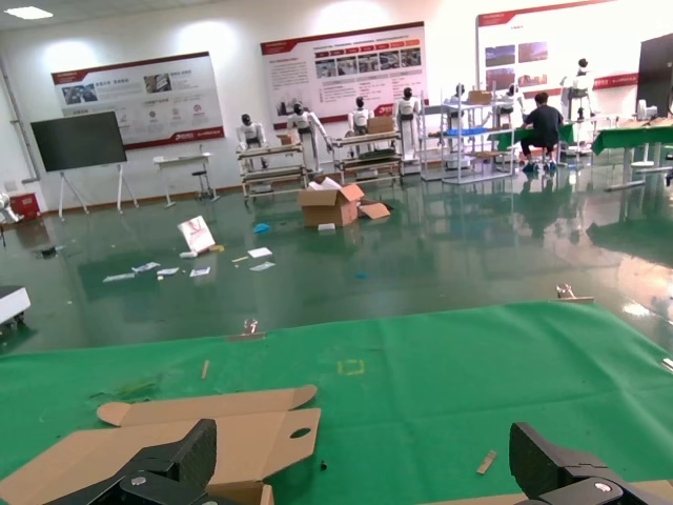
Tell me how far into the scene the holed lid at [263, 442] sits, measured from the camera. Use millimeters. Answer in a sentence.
The distance from the camera to the holed lid at [263, 442] is 459 millimeters.

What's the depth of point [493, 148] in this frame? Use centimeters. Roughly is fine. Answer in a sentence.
Along the camera's viewing axis, point [493, 148] is 625 centimeters out.

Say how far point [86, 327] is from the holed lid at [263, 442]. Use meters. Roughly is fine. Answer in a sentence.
The distance separating point [86, 327] and the holed lid at [263, 442] is roughly 2.97 meters.

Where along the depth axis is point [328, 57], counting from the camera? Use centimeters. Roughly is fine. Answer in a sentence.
In camera coordinates, point [328, 57] has a depth of 662 centimeters.

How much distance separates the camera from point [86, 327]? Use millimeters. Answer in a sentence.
Point [86, 327] appears at a camera distance of 2877 millimeters.

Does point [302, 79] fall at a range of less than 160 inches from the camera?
no

